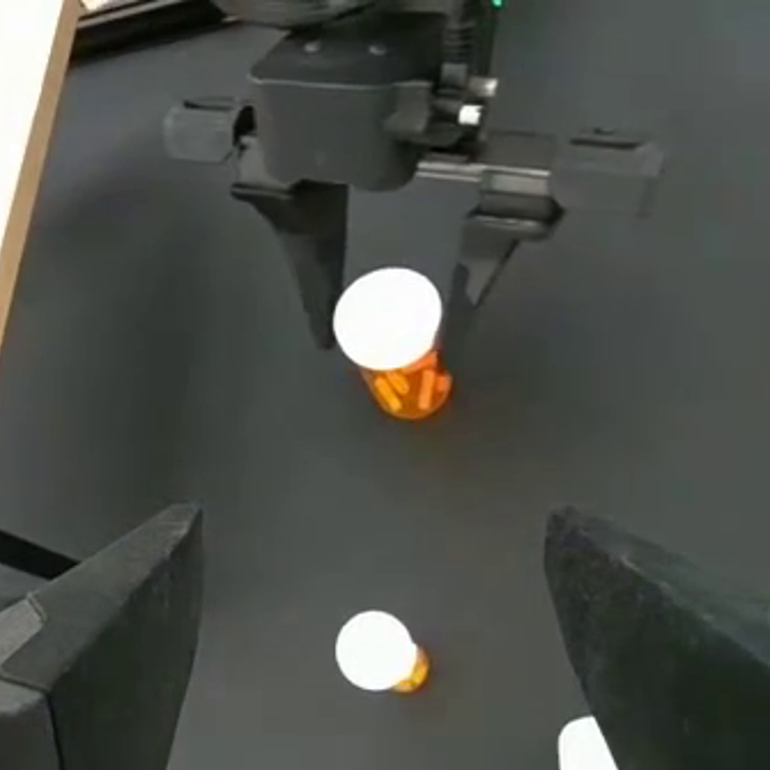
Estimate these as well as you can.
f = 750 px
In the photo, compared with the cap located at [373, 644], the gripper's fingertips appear higher.
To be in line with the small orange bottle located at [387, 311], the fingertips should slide 2.3 centimeters to the right.
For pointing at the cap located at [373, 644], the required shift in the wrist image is down.
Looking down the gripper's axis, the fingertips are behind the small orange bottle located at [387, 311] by 20.9 centimeters.
